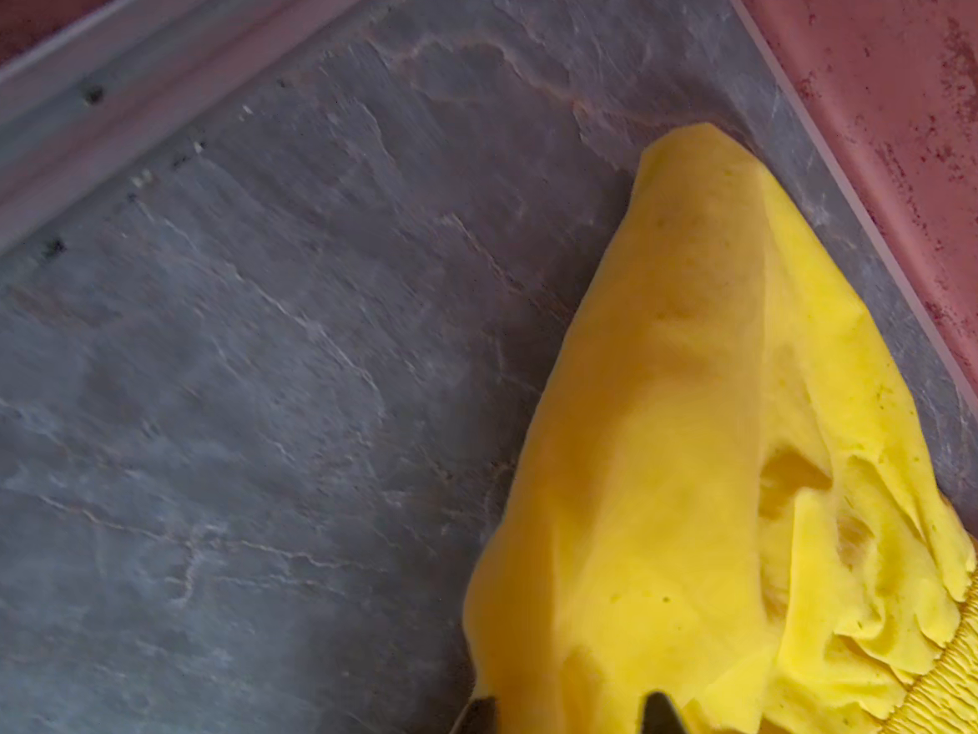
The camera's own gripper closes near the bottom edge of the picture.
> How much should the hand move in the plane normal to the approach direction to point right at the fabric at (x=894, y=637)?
Right by 0.14 metres; down by 0.10 metres
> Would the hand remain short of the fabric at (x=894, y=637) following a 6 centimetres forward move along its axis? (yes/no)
Yes
